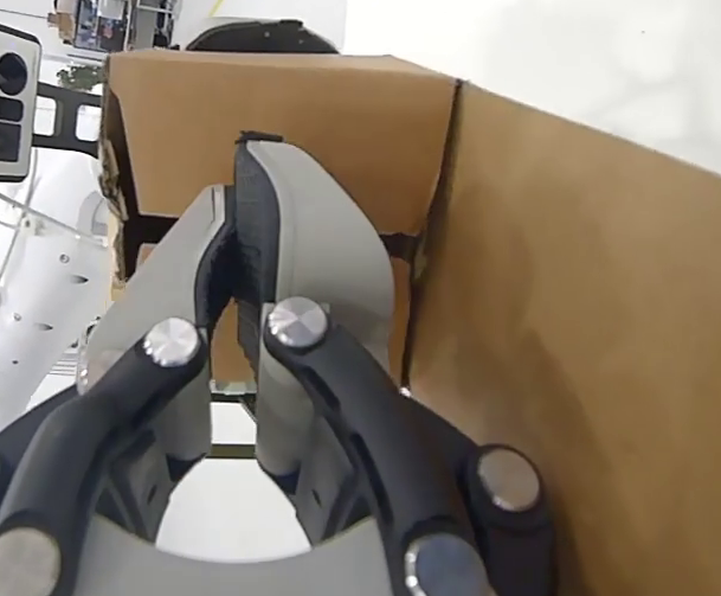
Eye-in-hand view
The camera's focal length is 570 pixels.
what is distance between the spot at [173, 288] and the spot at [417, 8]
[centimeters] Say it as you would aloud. forty-seven centimetres
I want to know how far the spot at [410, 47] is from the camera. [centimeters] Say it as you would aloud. fifty centimetres
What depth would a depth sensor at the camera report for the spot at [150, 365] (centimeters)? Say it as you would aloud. eight centimetres
